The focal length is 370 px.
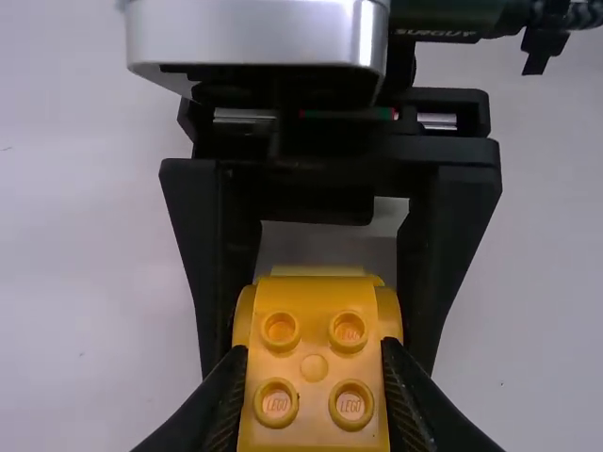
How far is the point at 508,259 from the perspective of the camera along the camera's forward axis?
0.546ft

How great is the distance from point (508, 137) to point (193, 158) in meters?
0.189

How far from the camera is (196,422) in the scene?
0.061 m

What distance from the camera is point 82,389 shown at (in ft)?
0.449

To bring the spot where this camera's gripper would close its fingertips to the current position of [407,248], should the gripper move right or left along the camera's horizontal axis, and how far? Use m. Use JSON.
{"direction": "right", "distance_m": 0.035}

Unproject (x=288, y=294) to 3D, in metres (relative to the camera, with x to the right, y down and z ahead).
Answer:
(-0.006, 0.017, 0.097)

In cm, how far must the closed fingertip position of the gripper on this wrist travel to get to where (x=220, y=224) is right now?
4.8

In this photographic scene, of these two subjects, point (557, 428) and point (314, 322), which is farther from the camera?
point (557, 428)

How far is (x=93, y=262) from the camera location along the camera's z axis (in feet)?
0.560

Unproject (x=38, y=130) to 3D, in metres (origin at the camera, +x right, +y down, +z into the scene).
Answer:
(-0.173, -0.063, 0.231)

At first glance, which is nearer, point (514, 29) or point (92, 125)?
point (514, 29)

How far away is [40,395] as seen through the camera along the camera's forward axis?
136mm

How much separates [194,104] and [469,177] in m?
0.085

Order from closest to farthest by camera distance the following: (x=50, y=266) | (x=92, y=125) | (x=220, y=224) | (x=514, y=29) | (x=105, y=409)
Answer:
(x=514, y=29), (x=220, y=224), (x=105, y=409), (x=50, y=266), (x=92, y=125)

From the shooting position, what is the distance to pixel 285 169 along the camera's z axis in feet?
0.358

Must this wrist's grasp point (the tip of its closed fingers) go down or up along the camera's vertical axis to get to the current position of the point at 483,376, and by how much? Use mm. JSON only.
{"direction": "down", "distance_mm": 20}

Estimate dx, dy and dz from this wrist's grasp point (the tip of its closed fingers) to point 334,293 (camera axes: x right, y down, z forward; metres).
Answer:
(0.006, -0.018, 0.003)

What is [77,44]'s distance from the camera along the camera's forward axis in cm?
29.8

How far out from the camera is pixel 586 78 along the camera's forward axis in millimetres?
251

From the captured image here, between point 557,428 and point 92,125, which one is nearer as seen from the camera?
point 557,428

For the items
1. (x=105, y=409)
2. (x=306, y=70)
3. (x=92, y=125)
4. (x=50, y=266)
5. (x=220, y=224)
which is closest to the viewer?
(x=306, y=70)

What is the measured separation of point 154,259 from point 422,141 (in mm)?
130

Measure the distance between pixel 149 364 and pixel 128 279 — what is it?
0.043 metres

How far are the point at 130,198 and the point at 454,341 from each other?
0.172 m

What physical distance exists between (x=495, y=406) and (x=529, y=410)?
0.039 ft

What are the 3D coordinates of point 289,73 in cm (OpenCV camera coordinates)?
(-0.3, -2.7, 6.4)

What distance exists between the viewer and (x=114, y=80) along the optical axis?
0.265 metres
